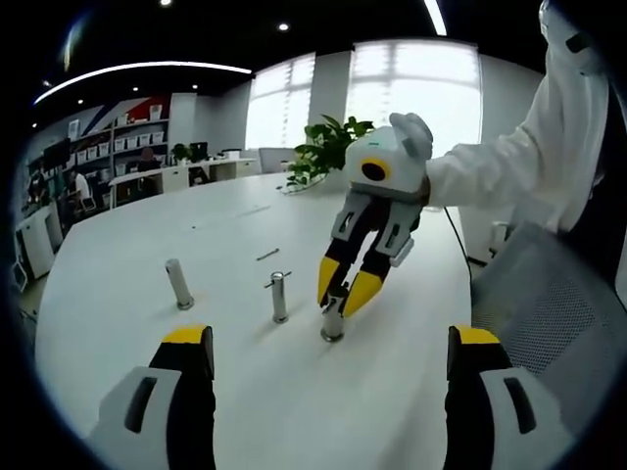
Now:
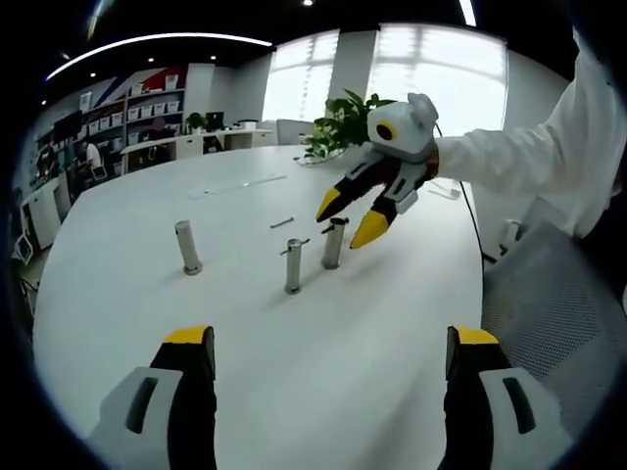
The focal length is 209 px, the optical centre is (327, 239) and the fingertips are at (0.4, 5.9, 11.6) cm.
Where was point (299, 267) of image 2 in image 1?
[284, 299]
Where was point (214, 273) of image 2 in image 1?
[205, 306]
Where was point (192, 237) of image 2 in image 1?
[182, 274]
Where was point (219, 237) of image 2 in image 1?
[208, 272]
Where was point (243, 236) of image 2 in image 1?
[230, 270]
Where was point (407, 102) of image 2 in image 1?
[390, 125]
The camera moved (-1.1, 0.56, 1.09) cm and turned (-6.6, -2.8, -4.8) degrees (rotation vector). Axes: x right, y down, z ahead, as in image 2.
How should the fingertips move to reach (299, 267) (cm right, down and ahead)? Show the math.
In image 1: (284, 299)
Lens distortion: small
Without the rotation = (284, 299) rotated by (6.6, 2.8, 4.8) degrees = (292, 270)
Parallax in x = 292 - 299 = -7 px, too small to triangulate
Depth by eye ≈ 21.2 cm
Right of the camera = (x - centre x) × depth / focal length = (299 - 327) × 21.2 / 209 = -2.8 cm
Down from the camera = (y - centre y) × depth / focal length = (267 - 239) × 21.2 / 209 = 2.8 cm
Offset = (right, down, depth) - fingertips = (-2.8, 2.8, 21.2) - (0.4, 5.9, 11.6) = (-3.2, -3.1, 9.6) cm
Between the fingers? no
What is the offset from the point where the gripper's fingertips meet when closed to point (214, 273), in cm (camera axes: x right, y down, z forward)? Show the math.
In image 1: (205, 306)
Lens distortion: too large to triangulate
Depth by eye ≈ 22.7 cm
Right of the camera ≈ -14.0 cm
Down from the camera ≈ 4.2 cm
Offset = (right, down, depth) - fingertips = (-14.0, 4.2, 22.7) - (0.4, 5.9, 11.6) = (-14.4, -1.7, 11.1) cm
Between the fingers? no
